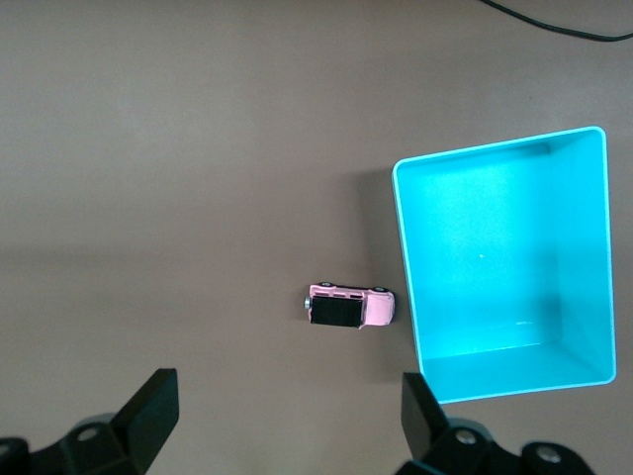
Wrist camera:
Q1. The pink jeep toy sideways from the fingers: how far? Answer in a sentence.
A1. The horizontal offset in the image from the tool tip to the pink jeep toy is 0.046 m right.

Q2. So how far away from us is the pink jeep toy in this picture? Answer in a sentence.
A2. Judging by eye, the pink jeep toy is 0.534 m from the camera.

